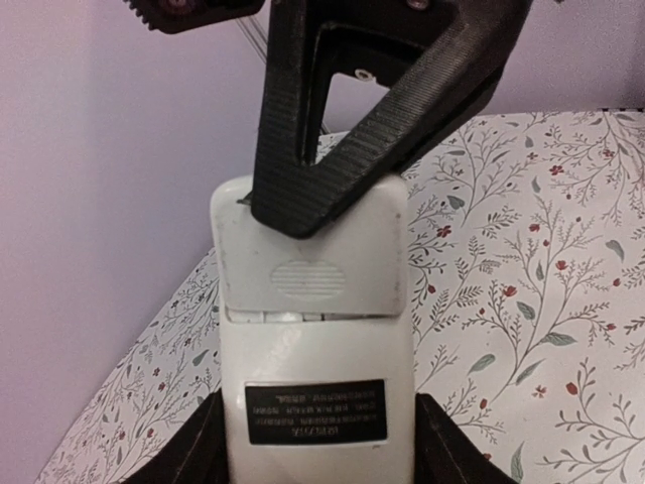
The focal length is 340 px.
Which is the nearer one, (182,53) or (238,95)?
(182,53)

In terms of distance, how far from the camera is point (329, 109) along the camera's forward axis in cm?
78.4

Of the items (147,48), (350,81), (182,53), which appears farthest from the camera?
(350,81)

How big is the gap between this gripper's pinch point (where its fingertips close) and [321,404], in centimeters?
1.4

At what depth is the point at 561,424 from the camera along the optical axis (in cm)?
17.6

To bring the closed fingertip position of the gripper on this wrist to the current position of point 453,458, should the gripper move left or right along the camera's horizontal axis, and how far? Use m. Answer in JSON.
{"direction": "right", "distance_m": 0.028}

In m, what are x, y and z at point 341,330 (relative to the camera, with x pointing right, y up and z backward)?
(0.006, -0.024, -0.086)

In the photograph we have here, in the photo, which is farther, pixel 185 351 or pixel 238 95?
pixel 238 95

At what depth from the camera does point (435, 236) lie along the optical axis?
0.38 metres

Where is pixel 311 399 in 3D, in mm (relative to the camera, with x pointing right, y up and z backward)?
(-2, -42, -83)

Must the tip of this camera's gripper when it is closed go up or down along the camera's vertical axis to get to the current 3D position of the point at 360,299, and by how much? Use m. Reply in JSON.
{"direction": "up", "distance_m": 0.036}

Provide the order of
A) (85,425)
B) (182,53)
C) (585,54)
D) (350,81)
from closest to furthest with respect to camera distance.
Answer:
1. (585,54)
2. (85,425)
3. (182,53)
4. (350,81)

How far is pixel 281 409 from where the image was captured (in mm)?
82

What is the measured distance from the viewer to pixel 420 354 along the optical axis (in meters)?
0.28

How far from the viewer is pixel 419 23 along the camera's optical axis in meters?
0.07

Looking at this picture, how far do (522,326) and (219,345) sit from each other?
1.201ft

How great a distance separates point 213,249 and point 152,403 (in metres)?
0.33

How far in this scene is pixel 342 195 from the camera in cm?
7.0

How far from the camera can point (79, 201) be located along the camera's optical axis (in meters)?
0.49

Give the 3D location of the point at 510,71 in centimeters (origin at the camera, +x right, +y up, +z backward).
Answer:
(31.8, 27.7, -46.8)

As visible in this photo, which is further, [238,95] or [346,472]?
[238,95]

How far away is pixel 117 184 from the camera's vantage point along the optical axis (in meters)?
0.54

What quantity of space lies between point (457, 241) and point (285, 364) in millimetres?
313

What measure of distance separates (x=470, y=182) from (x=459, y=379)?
10.16 inches

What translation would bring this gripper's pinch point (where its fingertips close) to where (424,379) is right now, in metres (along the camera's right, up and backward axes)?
(0.088, -0.068, -0.171)

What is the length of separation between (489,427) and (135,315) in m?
0.60

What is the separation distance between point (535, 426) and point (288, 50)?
267mm
